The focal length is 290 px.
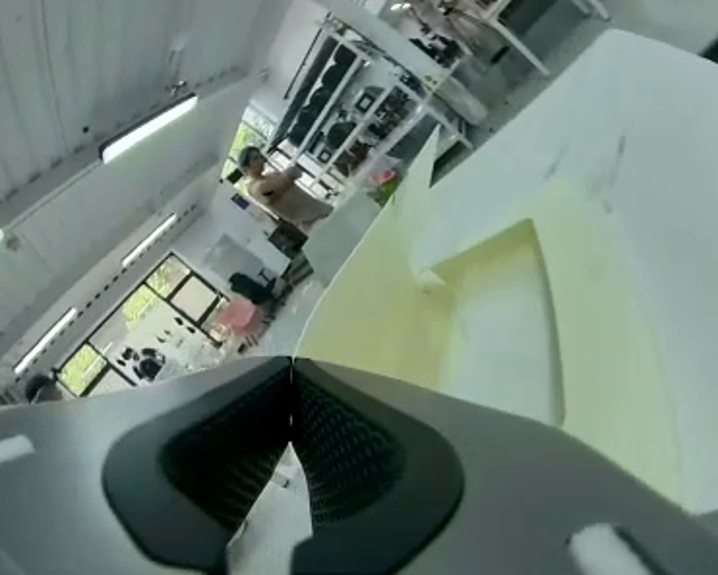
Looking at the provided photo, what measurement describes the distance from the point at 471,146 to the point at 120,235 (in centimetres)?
471.2

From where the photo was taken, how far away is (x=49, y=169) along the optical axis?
1482 mm

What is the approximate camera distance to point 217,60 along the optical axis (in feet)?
8.438

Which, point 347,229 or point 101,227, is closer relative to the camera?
point 347,229

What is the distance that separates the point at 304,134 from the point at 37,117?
2937 mm

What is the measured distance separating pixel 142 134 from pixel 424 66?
119.40 inches

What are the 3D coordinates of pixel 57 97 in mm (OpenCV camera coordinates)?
(-2139, -1269, 1095)

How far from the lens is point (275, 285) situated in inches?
235.29

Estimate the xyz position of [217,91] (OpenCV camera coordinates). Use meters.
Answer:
(-1.709, -2.414, 2.815)

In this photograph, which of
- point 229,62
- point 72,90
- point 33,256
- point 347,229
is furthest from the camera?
point 229,62

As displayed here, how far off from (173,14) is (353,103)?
211.4cm

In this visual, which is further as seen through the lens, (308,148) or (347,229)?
(308,148)

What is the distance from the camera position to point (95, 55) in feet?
3.718

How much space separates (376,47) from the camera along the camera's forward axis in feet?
8.491

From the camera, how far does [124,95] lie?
1.724m

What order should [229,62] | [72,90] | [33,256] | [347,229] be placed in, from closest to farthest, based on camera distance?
[347,229] < [72,90] < [33,256] < [229,62]

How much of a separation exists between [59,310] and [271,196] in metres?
3.711

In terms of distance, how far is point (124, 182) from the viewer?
2.738 meters

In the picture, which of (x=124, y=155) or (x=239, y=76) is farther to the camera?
(x=239, y=76)

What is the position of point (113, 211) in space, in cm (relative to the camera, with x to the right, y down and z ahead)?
(-323.1, -86.9, 292.6)

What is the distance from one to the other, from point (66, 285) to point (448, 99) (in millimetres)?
5285

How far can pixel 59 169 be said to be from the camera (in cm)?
153.9

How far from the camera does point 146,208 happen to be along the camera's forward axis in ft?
11.882
